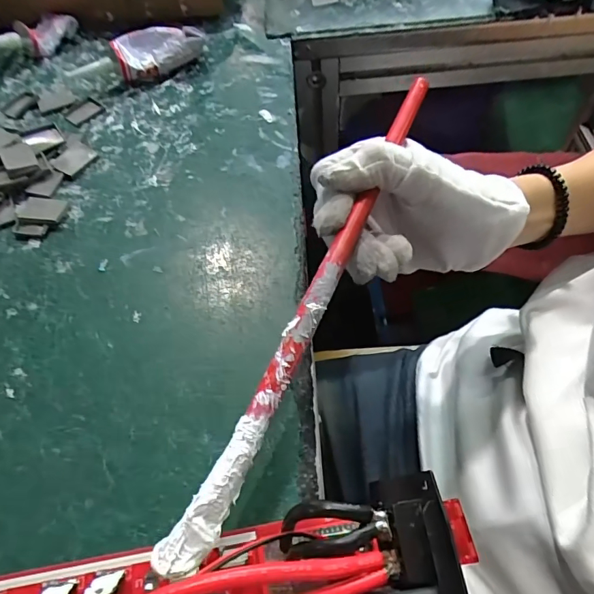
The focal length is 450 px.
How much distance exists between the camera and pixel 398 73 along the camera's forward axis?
14.75 inches

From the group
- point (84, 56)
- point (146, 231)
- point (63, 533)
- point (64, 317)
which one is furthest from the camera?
point (84, 56)

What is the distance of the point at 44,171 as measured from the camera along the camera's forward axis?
27.0 cm

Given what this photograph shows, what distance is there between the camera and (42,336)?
22.2cm

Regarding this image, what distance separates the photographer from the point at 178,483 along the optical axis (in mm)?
187

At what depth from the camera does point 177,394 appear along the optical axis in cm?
20.8

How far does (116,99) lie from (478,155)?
0.788 m

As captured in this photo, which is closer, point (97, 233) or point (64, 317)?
point (64, 317)

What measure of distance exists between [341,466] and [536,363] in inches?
6.61

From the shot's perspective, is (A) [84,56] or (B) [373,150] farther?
(A) [84,56]

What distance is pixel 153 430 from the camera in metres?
0.199

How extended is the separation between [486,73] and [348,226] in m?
0.275

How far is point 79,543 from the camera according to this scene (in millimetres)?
176

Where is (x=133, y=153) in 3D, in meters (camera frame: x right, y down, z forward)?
(-0.104, -0.092, 0.285)

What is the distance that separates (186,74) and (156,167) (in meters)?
0.092

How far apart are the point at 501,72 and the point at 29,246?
388 millimetres

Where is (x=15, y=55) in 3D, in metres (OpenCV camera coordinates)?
(-0.209, -0.179, 0.330)

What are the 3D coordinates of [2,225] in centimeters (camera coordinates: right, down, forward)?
(-16.9, -4.1, 25.5)

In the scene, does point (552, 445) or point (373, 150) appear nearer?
point (373, 150)

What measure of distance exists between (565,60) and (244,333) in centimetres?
36.3

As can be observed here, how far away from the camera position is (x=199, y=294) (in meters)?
0.234

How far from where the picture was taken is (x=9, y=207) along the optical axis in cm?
26.2

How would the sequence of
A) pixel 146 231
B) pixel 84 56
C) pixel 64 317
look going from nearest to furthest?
1. pixel 64 317
2. pixel 146 231
3. pixel 84 56
